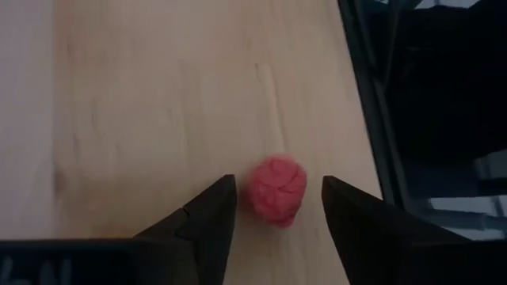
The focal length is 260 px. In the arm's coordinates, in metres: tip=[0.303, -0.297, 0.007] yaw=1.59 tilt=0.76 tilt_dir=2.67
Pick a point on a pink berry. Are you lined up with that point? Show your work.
Pink berry: pixel (277, 190)
Where the gripper would land, going straight down: (278, 190)
Offset right in the picture: about -0.005 m
Offset up in the picture: about -0.002 m
Picture right, in the arm's axes = (cos(yaw), sin(yaw)) = (cos(1.59), sin(1.59)) = (-0.019, 1.000)
Picture up, in the arm's axes = (-sin(yaw), cos(yaw)) = (-1.000, -0.019)
Move = offset right * picture right + offset up * picture up = -0.005 * (-0.019, 1.000) + (-0.002) * (-1.000, -0.019) = (0.002, -0.005) m
New position = tip + move = (0.303, -0.297) + (0.002, -0.005) = (0.305, -0.302) m
Distance to move = sqrt(0.002^2 + (-0.005)^2) = 0.005 m
Lined up (within 0.02 m)? 0.005 < 0.02, so yes
